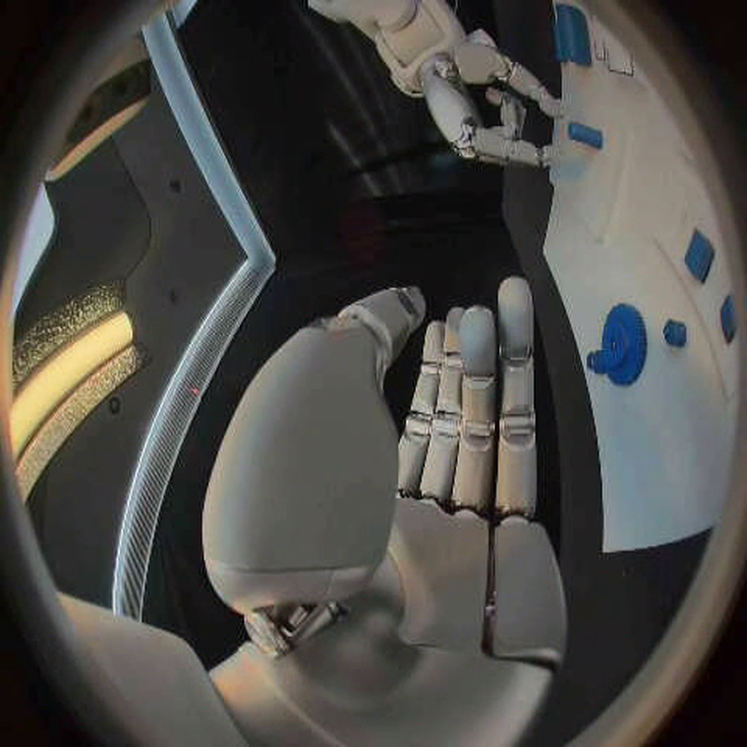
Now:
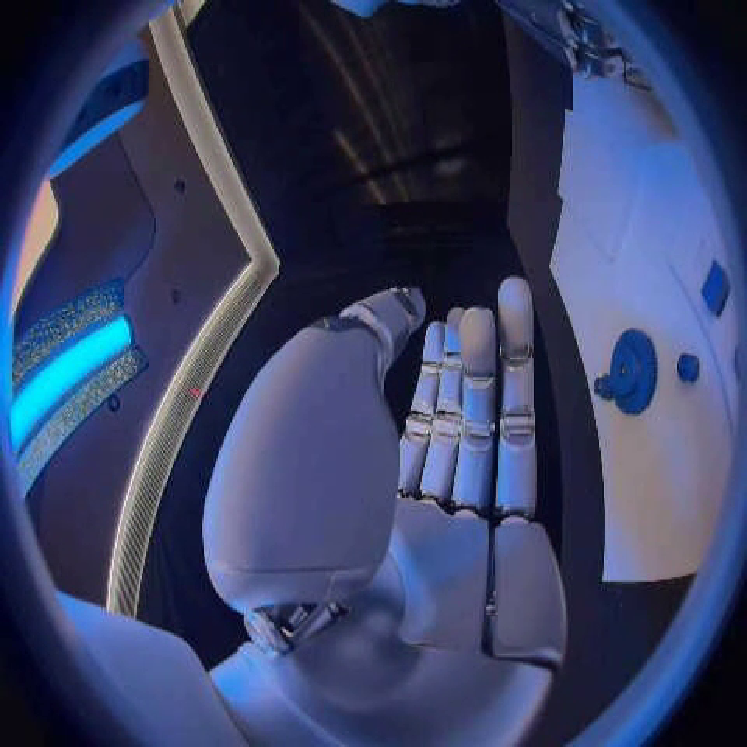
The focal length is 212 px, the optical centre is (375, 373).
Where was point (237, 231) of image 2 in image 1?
[233, 229]
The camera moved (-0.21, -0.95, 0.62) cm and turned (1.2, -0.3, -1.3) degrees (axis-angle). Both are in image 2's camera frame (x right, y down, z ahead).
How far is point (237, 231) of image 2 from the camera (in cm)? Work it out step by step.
Match in image 1: (233, 229)
Lens distortion: too large to triangulate
Depth ≈ 148.3 cm
